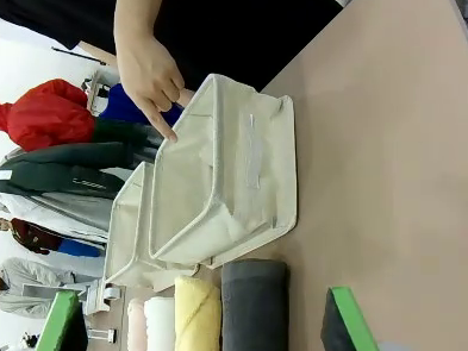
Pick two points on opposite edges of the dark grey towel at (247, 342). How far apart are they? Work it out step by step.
True size: about 8.0 cm
Edges: (223, 343), (288, 342)
Size in the image = sqrt((288 - 223)^2 + (343 - 342)^2) = 65 px
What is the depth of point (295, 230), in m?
0.567
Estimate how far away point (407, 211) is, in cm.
39.7
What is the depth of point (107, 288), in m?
2.129
